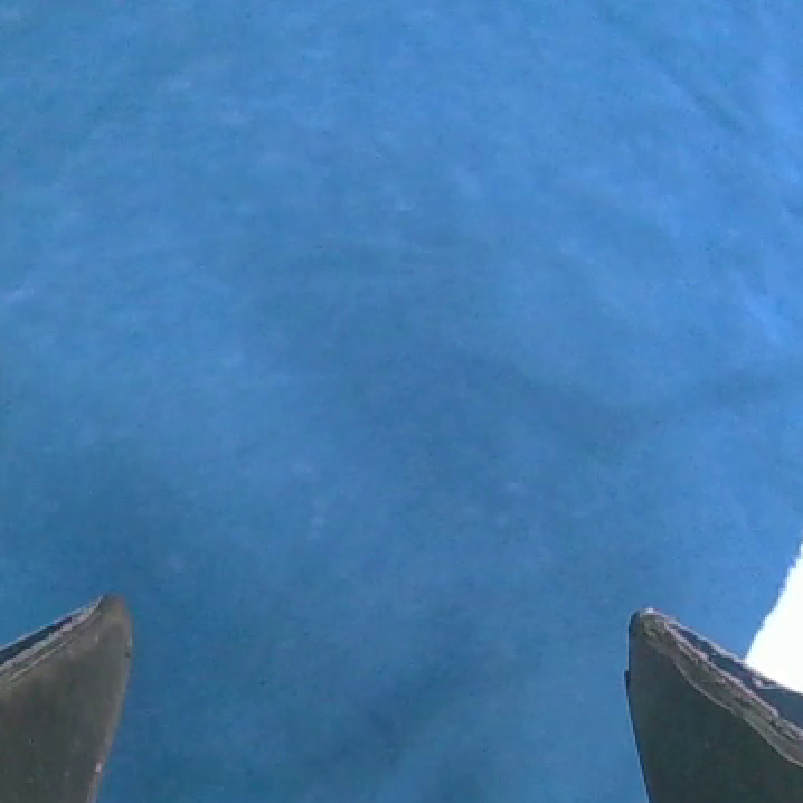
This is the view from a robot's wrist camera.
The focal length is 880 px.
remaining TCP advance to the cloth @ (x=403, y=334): 8.9 cm
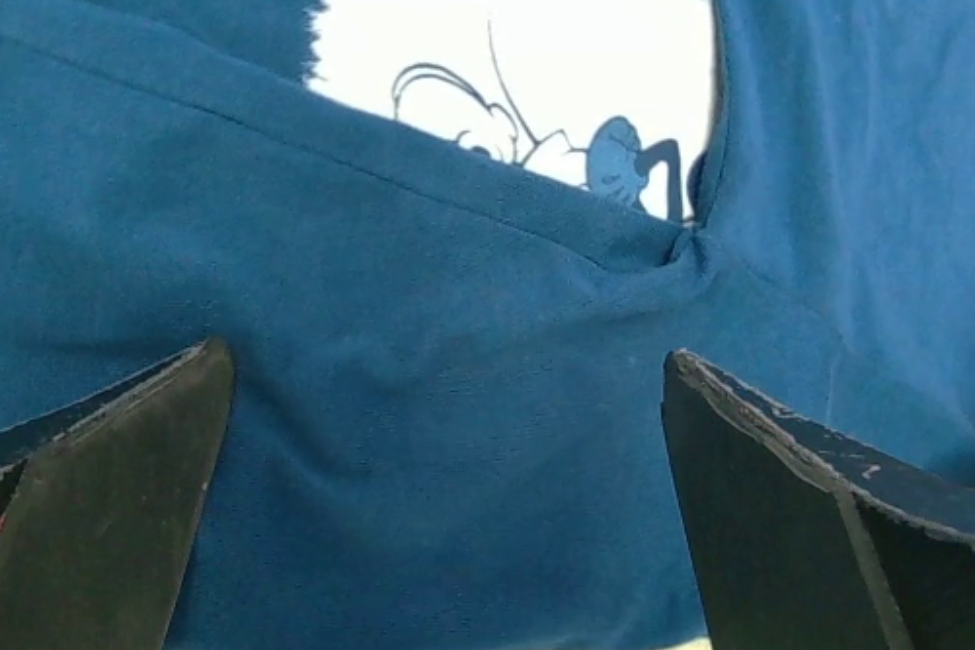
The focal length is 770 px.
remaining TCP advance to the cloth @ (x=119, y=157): 2.8 cm
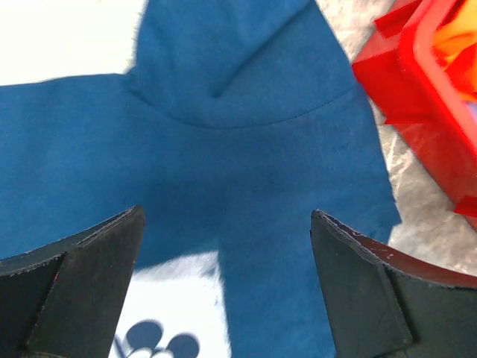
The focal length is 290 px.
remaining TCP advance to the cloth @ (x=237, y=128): 8.7 cm
